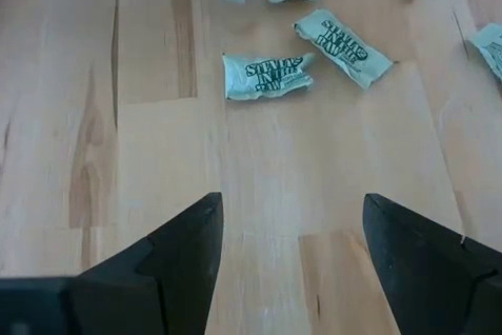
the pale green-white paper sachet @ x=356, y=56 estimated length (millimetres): 55
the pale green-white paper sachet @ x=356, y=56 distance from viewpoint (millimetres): 195
